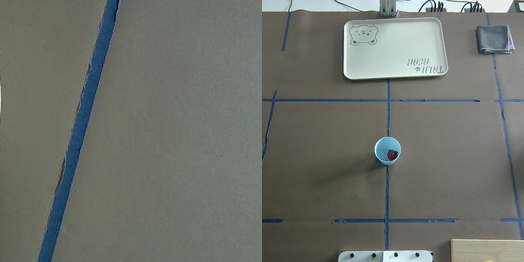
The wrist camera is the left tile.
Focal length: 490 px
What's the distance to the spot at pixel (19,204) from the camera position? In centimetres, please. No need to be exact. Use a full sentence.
The distance between the lens and the spot at pixel (19,204) is 37 centimetres.
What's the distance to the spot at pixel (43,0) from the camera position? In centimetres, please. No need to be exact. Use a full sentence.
The distance between the lens and the spot at pixel (43,0) is 35 centimetres.
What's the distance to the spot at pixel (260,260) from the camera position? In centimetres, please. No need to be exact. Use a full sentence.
The distance between the lens and the spot at pixel (260,260) is 38 centimetres.
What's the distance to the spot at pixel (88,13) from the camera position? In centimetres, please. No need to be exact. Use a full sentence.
The distance between the lens and the spot at pixel (88,13) is 36 centimetres.
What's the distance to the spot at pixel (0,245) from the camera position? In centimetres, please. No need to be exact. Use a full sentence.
The distance between the lens and the spot at pixel (0,245) is 37 centimetres.
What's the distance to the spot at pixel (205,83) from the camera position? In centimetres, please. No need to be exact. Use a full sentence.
The distance between the lens and the spot at pixel (205,83) is 37 centimetres.
